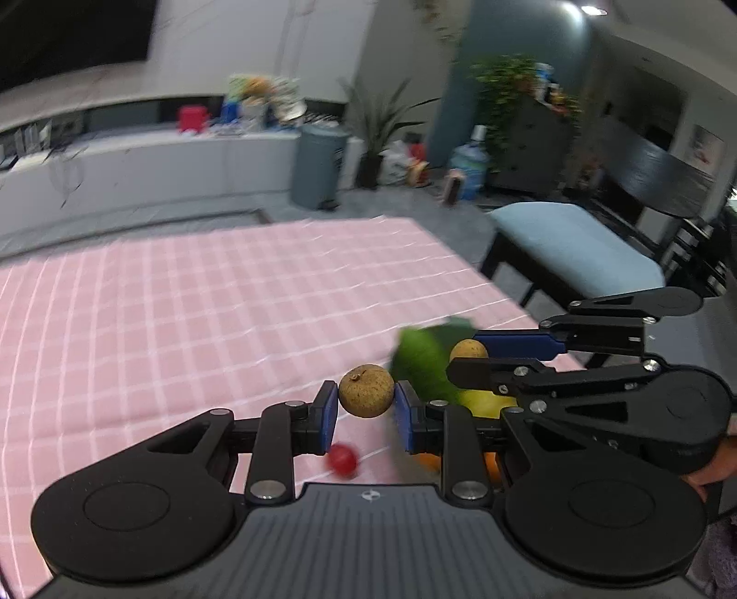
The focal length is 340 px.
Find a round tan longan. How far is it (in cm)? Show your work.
Location: (367, 391)
Opposite edges: (366, 364), (366, 418)
Apparent span = 418 - 364 = 54 px
True span ~ 2.5 cm
Distance = focal length * true span / apparent span = 340 * 2.5 / 54 = 15.7 cm
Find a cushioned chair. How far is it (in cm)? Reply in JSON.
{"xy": [575, 249], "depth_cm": 62.0}
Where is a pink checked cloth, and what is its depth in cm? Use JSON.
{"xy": [184, 314], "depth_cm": 37.6}
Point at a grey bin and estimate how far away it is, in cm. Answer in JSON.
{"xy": [318, 166], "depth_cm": 152.1}
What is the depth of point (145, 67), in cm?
107.7
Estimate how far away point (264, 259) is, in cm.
50.2
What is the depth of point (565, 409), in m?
0.113
